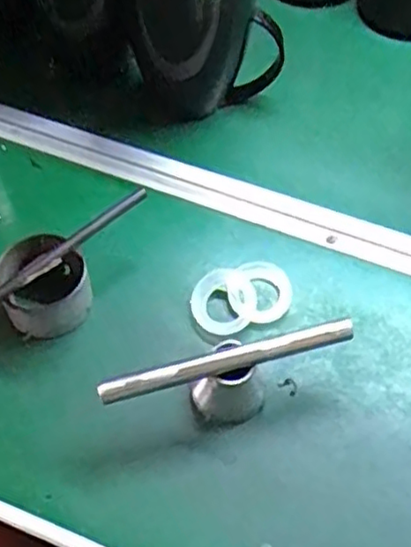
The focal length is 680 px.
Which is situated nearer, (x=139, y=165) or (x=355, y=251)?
(x=355, y=251)

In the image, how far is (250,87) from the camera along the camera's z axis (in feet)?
2.454

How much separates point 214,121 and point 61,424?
1.285ft

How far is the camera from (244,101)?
0.758 metres

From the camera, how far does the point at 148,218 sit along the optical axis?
657 mm

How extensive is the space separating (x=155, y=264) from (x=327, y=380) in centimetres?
19.0

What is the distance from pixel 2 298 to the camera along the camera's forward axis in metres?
0.553

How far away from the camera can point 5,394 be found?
55.1cm

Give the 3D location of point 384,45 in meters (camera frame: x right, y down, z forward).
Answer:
(0.228, -0.290, 0.844)

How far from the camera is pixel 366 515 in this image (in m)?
0.521

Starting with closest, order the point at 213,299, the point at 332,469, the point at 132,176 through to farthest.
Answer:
the point at 332,469, the point at 213,299, the point at 132,176

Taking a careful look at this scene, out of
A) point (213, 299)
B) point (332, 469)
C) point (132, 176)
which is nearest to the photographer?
point (332, 469)

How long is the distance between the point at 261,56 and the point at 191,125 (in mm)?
113

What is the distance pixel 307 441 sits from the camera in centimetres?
55.3

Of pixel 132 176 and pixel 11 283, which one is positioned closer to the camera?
pixel 11 283

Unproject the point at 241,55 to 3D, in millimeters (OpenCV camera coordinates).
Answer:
(37, -225, 691)

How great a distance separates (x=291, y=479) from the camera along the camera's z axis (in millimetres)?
537

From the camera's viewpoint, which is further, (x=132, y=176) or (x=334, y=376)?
(x=132, y=176)

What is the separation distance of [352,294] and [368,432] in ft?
0.430

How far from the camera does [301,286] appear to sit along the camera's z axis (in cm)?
62.8

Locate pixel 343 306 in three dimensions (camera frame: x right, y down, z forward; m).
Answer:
(0.126, 0.031, 0.613)

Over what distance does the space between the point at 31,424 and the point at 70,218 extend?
23.5 centimetres

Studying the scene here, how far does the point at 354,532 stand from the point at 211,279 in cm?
24.7
